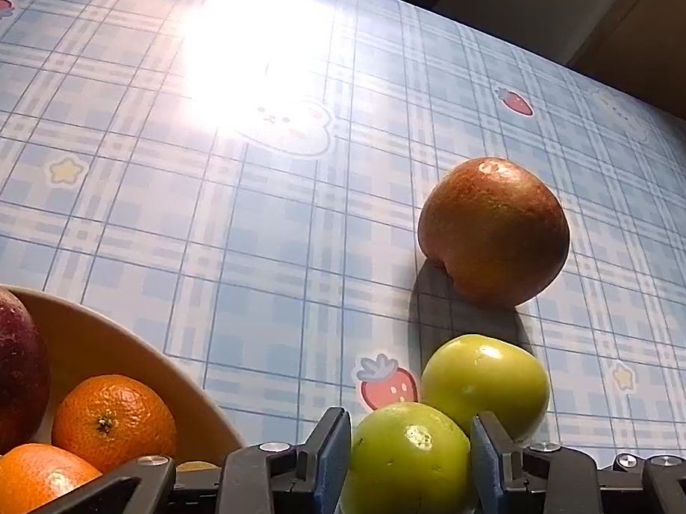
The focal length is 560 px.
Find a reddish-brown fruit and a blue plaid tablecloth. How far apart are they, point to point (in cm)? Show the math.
Reddish-brown fruit: pixel (493, 229), depth ≈ 21.6 cm
Blue plaid tablecloth: pixel (119, 121), depth ≈ 22.3 cm
Difference in the image plane ≈ 17.3 cm
Depth difference = 22.3 - 21.6 = 0.7 cm
Total distance = √(difference in the image plane² + depth difference²) = √(17.3² + 0.7²) = 17.3 cm
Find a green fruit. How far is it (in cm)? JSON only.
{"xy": [408, 471], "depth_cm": 14.3}
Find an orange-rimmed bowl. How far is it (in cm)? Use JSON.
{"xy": [135, 342], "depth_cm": 15.1}
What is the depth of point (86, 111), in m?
0.218
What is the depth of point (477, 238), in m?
0.218
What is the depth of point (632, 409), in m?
0.265
